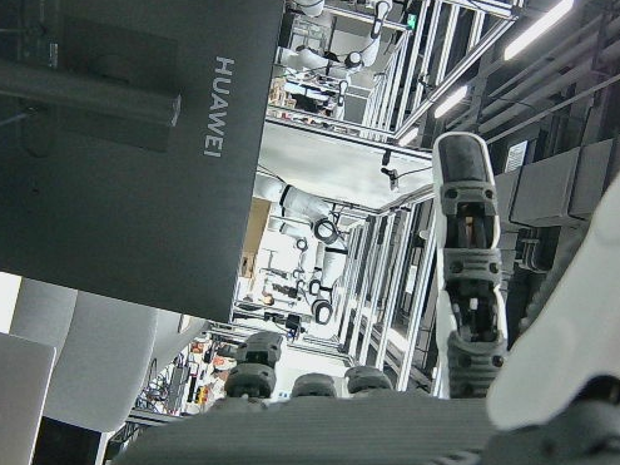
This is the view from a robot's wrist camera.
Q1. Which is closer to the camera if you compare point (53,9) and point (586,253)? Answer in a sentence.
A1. I'd say point (586,253).

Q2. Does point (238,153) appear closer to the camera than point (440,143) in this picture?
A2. No.

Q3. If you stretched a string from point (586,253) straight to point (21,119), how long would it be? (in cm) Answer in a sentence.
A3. It comes to 69.3 cm.

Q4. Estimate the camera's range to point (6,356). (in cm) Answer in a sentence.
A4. I'd say 73.5 cm.

